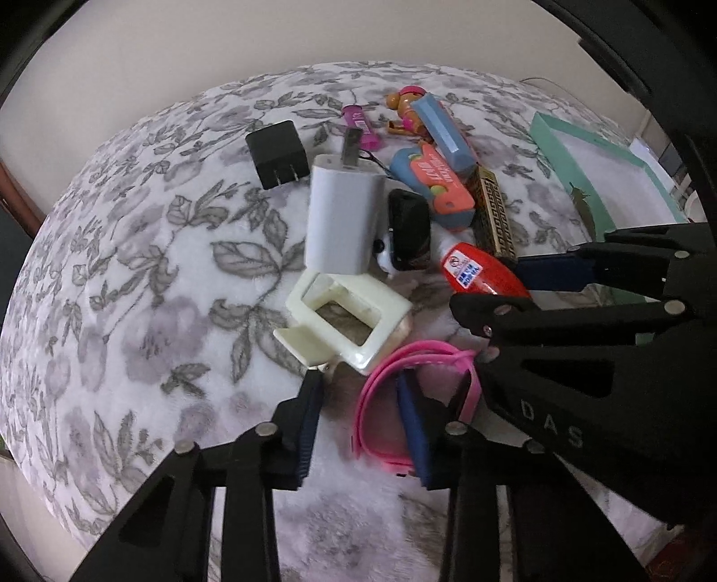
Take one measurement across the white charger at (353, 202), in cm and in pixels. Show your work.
Real size ≈ 2.7 cm
Edges: (309, 199), (382, 205)
Size in pixels = √((382 - 309)² + (205 - 199)²) = 73 px
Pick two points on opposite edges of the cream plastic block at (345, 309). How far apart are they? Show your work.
Real size ≈ 3.5 cm
Edges: (338, 359), (350, 275)
Size in pixels = √((350 - 338)² + (359 - 275)²) = 85 px
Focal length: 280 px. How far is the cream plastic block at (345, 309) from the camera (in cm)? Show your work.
Depth = focal length · real size / size in pixels = 280 · 3.5 / 85 = 11.5 cm
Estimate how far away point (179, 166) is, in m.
0.222
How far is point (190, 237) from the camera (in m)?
0.173
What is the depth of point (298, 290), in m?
0.126
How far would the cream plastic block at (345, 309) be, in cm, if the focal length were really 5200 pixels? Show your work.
Depth = focal length · real size / size in pixels = 5200 · 3.5 / 85 = 214.1 cm
